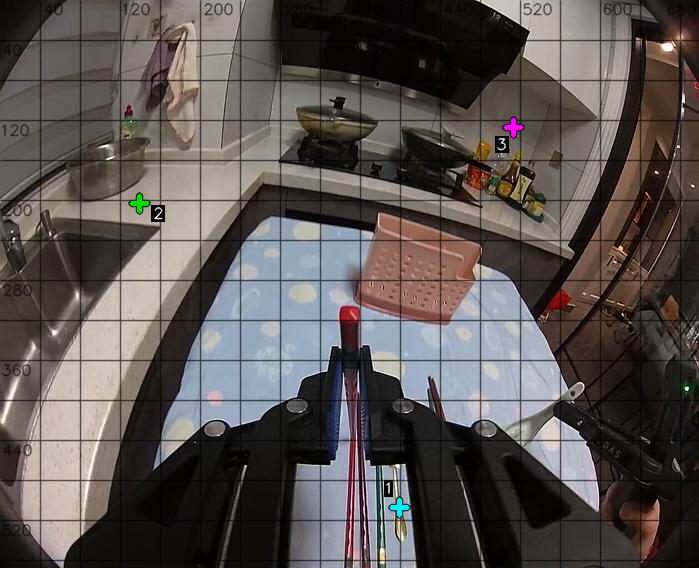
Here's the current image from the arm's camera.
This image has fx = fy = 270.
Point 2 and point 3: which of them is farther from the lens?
point 3
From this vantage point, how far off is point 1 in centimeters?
approximately 21.6 cm
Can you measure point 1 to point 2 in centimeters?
approximately 72.5 cm
